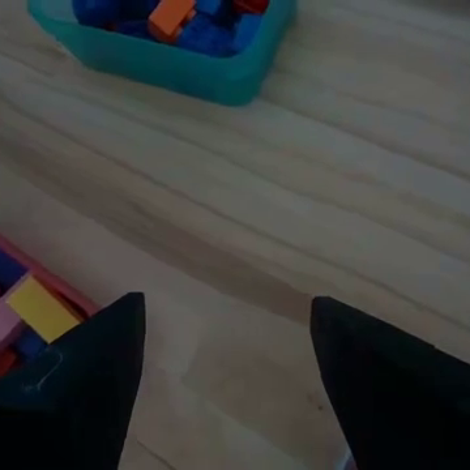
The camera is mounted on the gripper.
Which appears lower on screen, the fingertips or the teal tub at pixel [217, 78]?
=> The fingertips
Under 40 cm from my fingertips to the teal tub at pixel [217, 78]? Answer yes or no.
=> Yes
